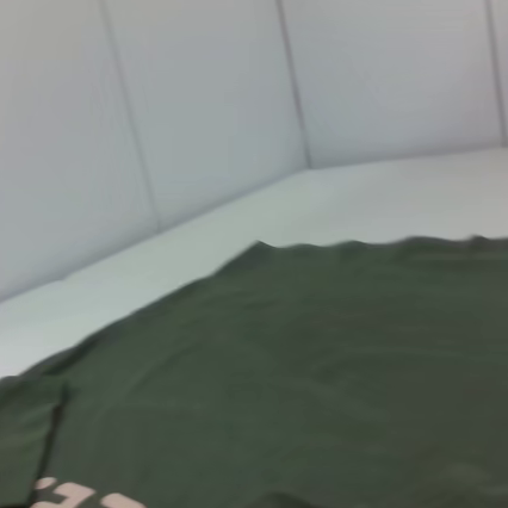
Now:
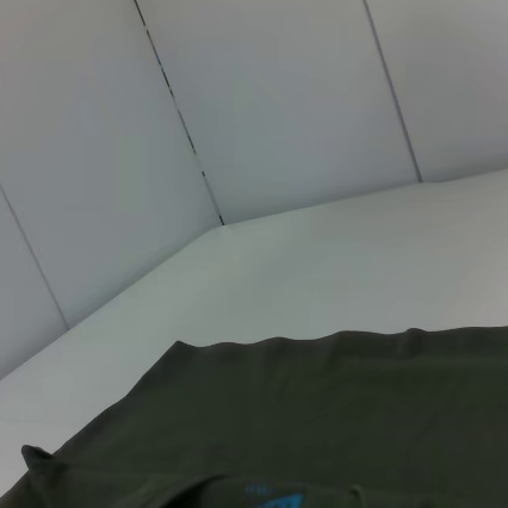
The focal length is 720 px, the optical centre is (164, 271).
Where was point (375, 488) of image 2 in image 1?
[424, 321]
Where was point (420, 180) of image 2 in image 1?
[505, 143]
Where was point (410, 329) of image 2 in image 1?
[473, 236]
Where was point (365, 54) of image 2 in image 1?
[473, 20]
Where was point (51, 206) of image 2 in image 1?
[164, 121]
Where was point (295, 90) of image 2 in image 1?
[402, 47]
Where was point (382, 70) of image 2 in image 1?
[486, 37]
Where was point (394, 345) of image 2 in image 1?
[457, 246]
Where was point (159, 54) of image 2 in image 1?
[280, 1]
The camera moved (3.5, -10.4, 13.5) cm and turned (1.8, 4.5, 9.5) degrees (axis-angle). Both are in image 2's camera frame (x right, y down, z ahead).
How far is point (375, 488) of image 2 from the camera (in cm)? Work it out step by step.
In image 1: (424, 321)
Lens distortion: small
Corrected for the turn = (424, 321) rotated by (-1.8, -4.5, -9.5) degrees = (369, 304)
Shift in y = 304 - 488 = -184 px
Pixels from centre = 304 - 271 = 33 px
Depth = (focal length * move down - pixels from centre * move ahead) / shift = (720 * (-10.4) - 33 * 13.5) / (-184) = (-7488 - 445.5) / (-184) = -7933.5 / (-184) = 43.1 cm
